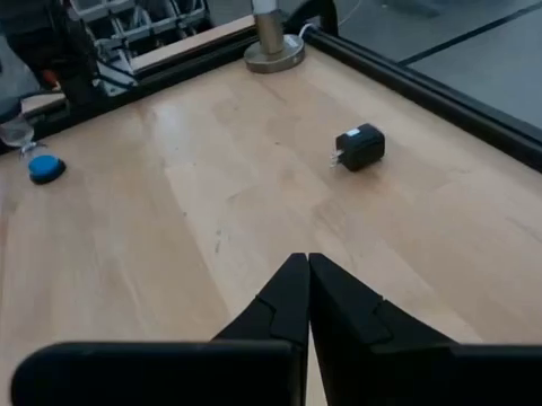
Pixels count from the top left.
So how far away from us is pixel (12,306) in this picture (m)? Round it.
Maybe 0.33 m.
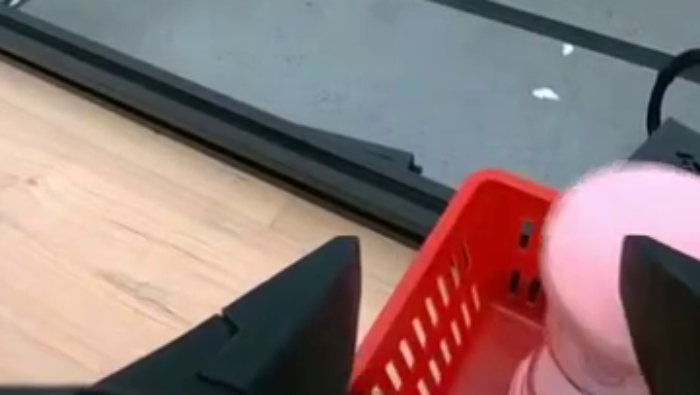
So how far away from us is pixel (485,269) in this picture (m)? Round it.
Maybe 0.19 m.
